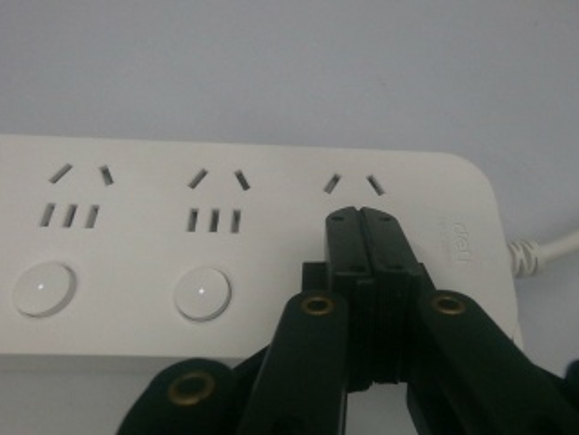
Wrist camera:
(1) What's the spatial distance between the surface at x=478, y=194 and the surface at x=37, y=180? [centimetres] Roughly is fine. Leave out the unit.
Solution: 14
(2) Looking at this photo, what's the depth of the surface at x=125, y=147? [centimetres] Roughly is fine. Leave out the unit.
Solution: 13
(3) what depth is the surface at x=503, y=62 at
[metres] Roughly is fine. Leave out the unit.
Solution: 0.20
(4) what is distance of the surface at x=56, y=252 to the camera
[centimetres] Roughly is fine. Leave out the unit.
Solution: 12
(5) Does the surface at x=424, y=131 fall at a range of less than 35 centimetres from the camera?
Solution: Yes
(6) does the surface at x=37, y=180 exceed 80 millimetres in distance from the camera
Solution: Yes
